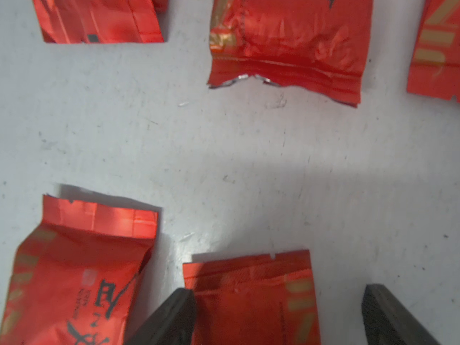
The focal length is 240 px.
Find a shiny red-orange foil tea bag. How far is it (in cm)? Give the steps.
Location: (251, 313)
Edge pixels: (197, 315), (316, 306)
Span in the image = √((316 − 197)² + (315 − 306)²) = 119 px
Physical span ≈ 4.5 cm
Distance = focal length × physical span / span in the image = 240 × 4.5 / 119 = 9.1 cm
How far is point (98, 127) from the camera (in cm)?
11.0
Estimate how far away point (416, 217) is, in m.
0.092
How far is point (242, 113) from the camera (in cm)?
10.0
